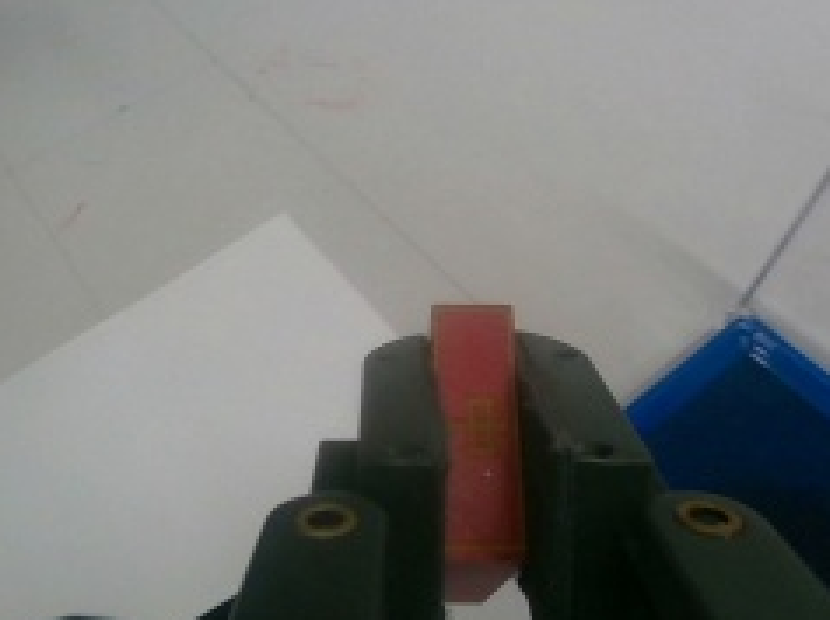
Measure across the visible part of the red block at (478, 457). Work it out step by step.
Real size ≈ 3.9 cm
Edge pixels: (472, 304), (484, 598)
Size in the image = √((484 - 472)² + (598 - 304)²) = 294 px
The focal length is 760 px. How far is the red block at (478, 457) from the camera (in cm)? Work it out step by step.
Distance = focal length · real size / size in the image = 760 · 3.9 / 294 = 10.1 cm
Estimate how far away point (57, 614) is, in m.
0.191
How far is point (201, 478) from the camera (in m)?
0.207
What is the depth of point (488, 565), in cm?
8.8
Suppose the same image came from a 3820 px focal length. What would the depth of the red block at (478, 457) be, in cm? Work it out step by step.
Distance = focal length · real size / size in the image = 3820 · 3.9 / 294 = 50.7 cm
